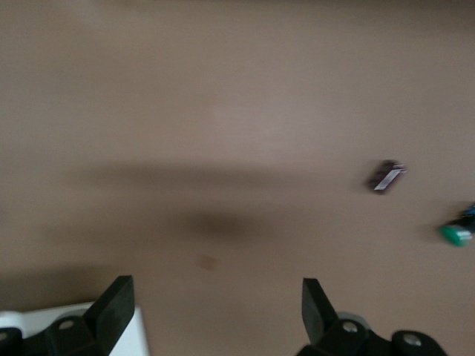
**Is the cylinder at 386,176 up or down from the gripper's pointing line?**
Up

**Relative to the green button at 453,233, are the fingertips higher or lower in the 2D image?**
Lower

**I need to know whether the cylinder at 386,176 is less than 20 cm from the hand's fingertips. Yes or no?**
No

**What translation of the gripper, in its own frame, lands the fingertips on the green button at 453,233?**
Right: 34.4 cm, then down: 5.5 cm, then forward: 26.7 cm

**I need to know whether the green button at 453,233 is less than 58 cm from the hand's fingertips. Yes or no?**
Yes

